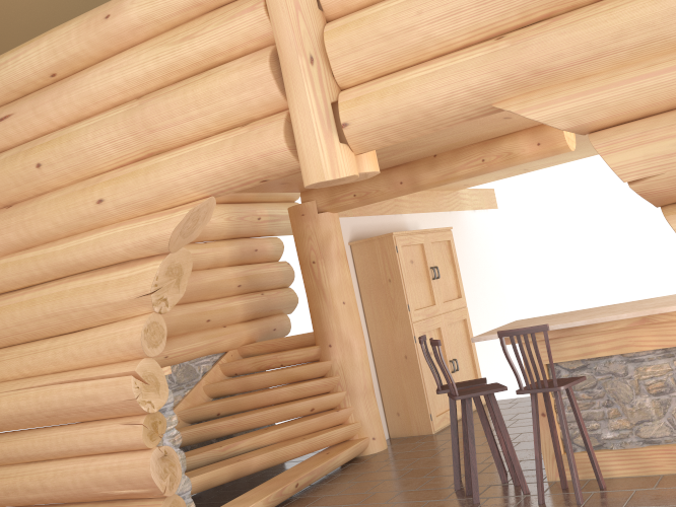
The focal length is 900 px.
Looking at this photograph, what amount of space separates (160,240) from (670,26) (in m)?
3.87

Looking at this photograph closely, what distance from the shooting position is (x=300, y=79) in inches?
243

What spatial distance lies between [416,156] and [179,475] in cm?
403

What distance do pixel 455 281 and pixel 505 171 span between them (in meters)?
1.92

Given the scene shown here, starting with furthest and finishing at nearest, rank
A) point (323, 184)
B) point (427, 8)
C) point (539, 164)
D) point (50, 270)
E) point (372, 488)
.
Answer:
point (539, 164), point (372, 488), point (50, 270), point (323, 184), point (427, 8)

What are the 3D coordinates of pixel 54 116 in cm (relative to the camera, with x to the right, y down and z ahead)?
(-239, -116, 754)

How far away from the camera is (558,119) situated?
549 centimetres

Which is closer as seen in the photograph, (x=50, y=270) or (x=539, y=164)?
(x=50, y=270)

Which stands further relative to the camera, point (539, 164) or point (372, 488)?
point (539, 164)

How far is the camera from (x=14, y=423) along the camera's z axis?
25.9 ft

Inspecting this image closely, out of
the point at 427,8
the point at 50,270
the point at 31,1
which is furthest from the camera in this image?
the point at 31,1

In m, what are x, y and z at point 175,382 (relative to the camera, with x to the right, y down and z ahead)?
(-1.77, 1.40, 9.63)

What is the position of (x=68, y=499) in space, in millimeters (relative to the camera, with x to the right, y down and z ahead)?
(-2373, 2167, 7692)

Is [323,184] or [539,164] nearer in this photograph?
[323,184]

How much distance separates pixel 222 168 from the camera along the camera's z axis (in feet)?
21.8

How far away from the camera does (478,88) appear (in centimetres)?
568

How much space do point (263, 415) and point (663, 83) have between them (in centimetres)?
570

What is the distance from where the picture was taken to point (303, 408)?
9.76 meters

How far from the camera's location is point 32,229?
7643 millimetres

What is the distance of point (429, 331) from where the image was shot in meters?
11.0

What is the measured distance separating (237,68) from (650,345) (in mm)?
3686

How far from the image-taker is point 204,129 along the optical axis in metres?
6.80

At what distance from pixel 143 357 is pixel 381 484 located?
2.61m
